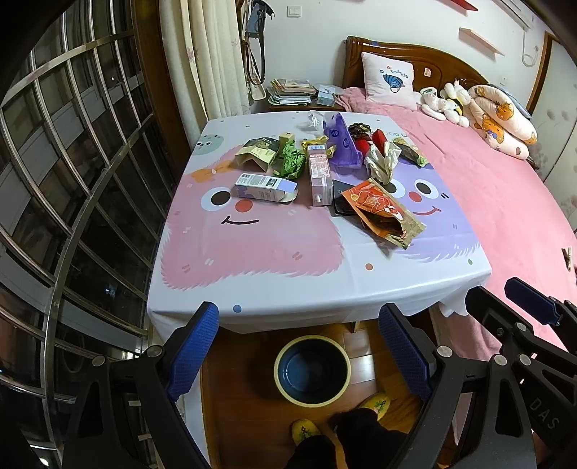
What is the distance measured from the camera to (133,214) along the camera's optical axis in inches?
25.15

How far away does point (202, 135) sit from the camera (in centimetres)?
49.3

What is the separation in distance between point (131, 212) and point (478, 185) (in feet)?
4.57

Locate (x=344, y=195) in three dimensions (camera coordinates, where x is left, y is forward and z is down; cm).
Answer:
(-7.5, 35.0, -8.2)

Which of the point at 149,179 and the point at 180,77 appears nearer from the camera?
the point at 180,77

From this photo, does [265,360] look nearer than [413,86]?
Yes

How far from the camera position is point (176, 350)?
0.07 metres

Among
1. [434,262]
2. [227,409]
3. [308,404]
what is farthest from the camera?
[227,409]

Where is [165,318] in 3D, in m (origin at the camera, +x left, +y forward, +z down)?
(0.182, 0.253, 0.099)

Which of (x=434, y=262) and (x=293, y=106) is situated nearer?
(x=434, y=262)

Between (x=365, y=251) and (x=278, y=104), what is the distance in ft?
3.66

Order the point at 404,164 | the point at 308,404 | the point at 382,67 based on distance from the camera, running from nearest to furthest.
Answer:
the point at 404,164, the point at 308,404, the point at 382,67

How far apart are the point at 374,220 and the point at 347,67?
142.0cm

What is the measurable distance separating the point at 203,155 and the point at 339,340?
845 mm

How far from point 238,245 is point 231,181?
5.79 inches

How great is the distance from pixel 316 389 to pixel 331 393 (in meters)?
0.10

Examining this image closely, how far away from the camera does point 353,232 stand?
1.092 feet

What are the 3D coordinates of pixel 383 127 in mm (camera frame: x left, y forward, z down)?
(-252, 552, -349)

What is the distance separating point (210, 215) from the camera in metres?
0.34

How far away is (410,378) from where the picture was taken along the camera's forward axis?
0.07 meters

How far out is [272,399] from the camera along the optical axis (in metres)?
0.73

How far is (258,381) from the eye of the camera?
2.512ft

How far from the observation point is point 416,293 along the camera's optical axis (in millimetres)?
283
